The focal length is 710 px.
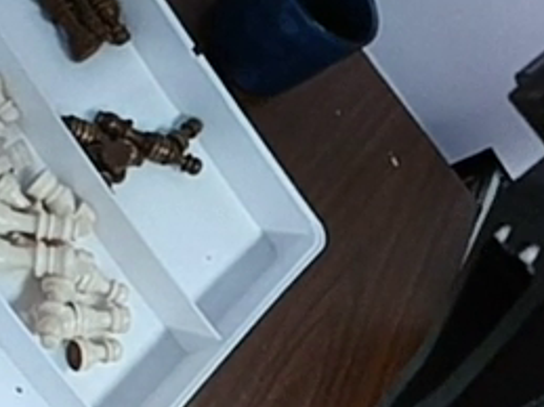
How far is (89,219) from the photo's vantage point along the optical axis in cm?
34.6

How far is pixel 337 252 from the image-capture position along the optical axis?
48.8cm

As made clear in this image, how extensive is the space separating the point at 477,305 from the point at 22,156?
23.6cm

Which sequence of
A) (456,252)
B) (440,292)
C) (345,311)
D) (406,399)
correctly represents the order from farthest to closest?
(456,252), (440,292), (345,311), (406,399)

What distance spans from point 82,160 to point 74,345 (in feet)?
0.29

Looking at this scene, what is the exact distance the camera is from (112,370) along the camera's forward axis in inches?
13.32

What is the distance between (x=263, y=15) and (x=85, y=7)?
0.11 meters

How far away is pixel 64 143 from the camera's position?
0.34 m

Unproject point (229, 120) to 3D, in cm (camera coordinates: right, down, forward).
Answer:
(-2.5, -4.8, 41.3)

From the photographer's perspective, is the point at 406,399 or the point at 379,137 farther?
the point at 379,137

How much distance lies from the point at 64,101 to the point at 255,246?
14.4 centimetres

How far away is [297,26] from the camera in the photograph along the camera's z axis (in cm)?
42.1

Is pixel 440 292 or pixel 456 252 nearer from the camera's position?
pixel 440 292

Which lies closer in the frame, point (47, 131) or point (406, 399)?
point (406, 399)

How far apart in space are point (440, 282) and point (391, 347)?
3.69 inches

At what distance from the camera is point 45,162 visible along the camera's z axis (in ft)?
1.16

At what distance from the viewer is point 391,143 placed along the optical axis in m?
0.58

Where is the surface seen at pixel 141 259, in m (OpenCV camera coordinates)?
(-0.065, 0.027, 0.351)

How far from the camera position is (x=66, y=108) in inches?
14.81

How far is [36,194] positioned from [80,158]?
2.8 cm

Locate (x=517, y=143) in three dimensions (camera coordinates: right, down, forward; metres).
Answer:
(0.237, -0.061, 0.658)

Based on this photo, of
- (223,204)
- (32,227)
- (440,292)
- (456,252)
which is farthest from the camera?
(456,252)

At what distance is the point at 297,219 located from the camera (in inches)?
16.66
